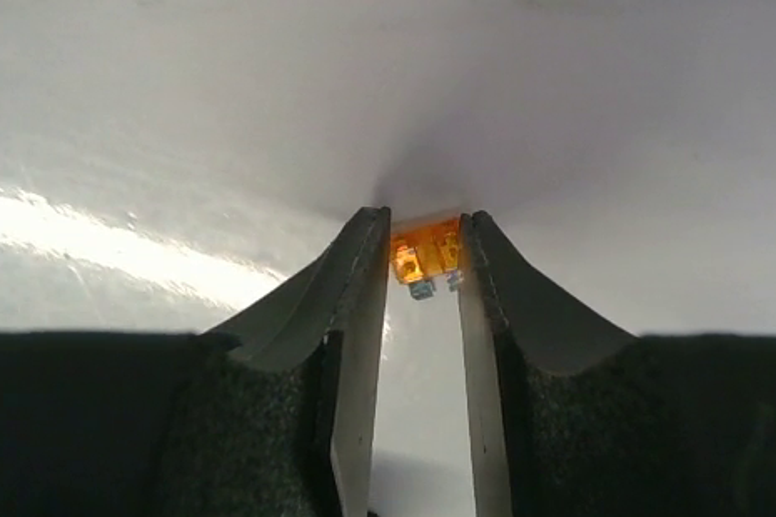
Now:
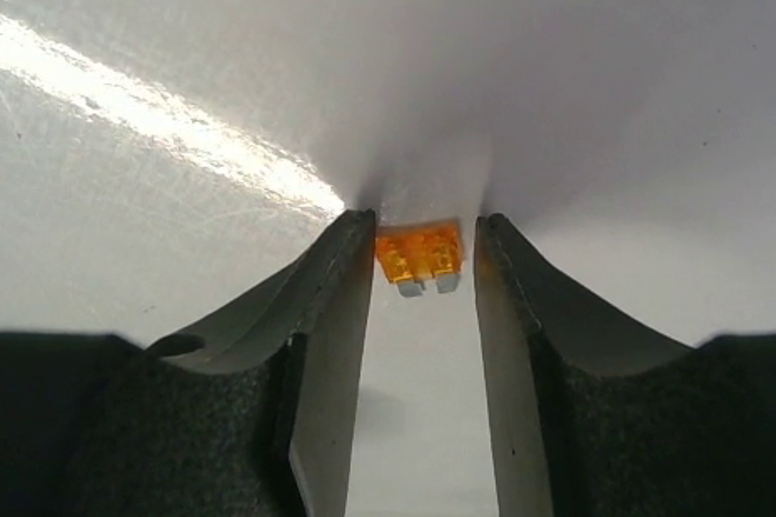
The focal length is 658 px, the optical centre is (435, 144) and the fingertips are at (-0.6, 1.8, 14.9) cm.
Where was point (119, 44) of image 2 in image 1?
[153, 151]
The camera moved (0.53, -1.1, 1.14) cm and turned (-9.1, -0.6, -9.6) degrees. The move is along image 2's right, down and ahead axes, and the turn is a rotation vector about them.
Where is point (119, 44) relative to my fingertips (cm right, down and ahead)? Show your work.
Match in image 1: (153, 151)
Lens distortion: small
Without the rotation = (153, 151) rotated by (9.1, 0.6, 9.6) degrees = (168, -1)
Parallax in x = 168 − 119 = 49 px
Pixels from centre = 168 − 435 = -267 px
Depth = (focal length × move right − pixels from centre × move ahead) ÷ parallax = (658 × 0.53 − (-267) × 1.14) ÷ 49 = (348.74 − (-304.38)) ÷ 49 = 653.12 ÷ 49 = 13.3 cm
Right of the camera = (x − centre x) × depth ÷ focal length = (119 − 435) × 13.3 ÷ 658 = -6.4 cm
Down from the camera = (y − centre y) × depth ÷ focal length = (44 − 144) × 13.3 ÷ 658 = -2.0 cm
From the fingertips = (right, down, depth) − fingertips = (-6.4, -2.0, 13.3) − (-0.6, 1.8, 14.9) = (-5.8, -3.8, -1.6) cm
Would closing now pinch that exact spot? no
